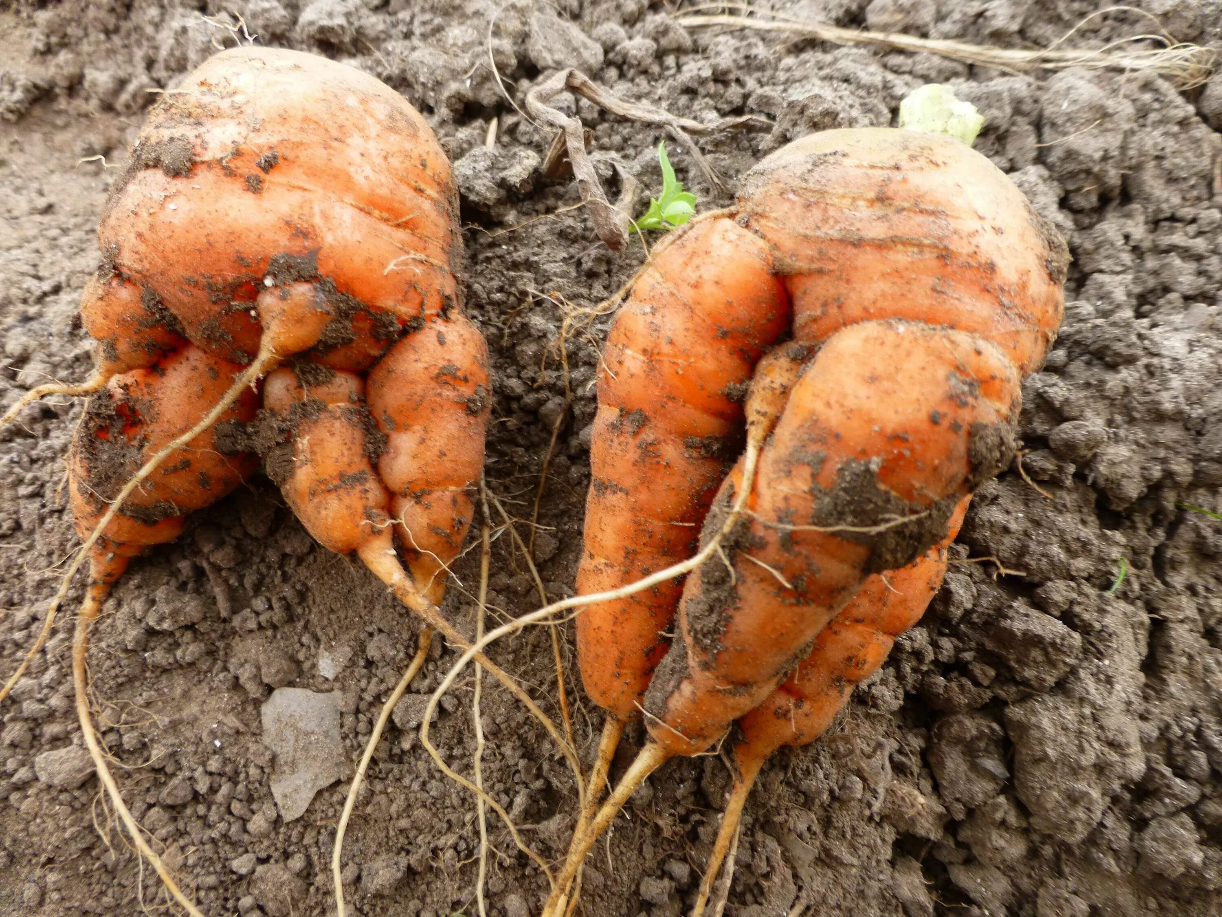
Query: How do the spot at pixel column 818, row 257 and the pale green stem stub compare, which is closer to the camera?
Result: spot at pixel column 818, row 257
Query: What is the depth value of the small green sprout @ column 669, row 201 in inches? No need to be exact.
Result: 8
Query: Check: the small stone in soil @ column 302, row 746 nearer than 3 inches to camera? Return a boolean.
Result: False
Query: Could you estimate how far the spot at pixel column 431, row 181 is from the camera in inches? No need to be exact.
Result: 7
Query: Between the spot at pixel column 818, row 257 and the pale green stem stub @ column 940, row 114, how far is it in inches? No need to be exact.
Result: 3
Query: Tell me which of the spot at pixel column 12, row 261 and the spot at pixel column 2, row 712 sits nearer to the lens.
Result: spot at pixel column 2, row 712
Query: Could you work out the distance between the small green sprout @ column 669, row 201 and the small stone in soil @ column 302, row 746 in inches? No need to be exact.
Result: 6
